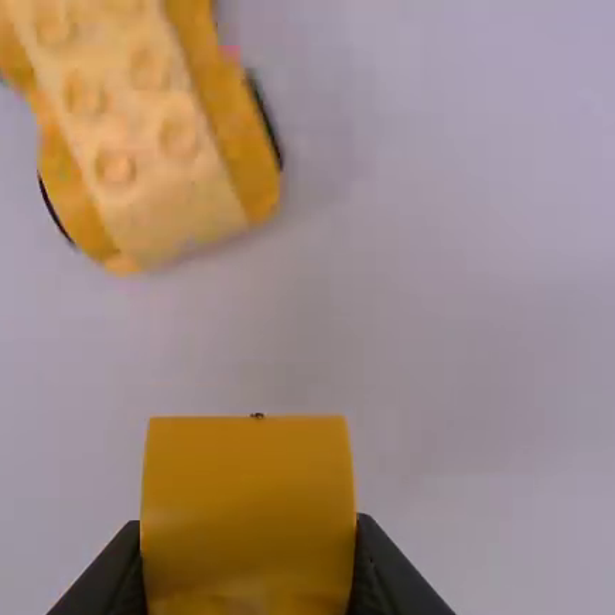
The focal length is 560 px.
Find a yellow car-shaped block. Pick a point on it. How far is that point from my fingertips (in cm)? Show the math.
Where the fingertips would meet: at (246, 549), depth ≈ 9.5 cm
Yellow car-shaped block: at (160, 159), depth ≈ 12.5 cm
Ahead = object depth − fingertip depth = 12.5 − 9.5 = 3.0 cm
Right of the fingertips ≈ -1.9 cm
Down from the fingertips ≈ -7.7 cm
Straight-line distance = √(ahead² + right² + down²) = √(3.0² + (-1.9)² + (-7.7)²) = 8.5 cm
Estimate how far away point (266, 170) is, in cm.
13.7
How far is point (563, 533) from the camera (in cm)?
18.4
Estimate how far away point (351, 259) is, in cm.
16.7
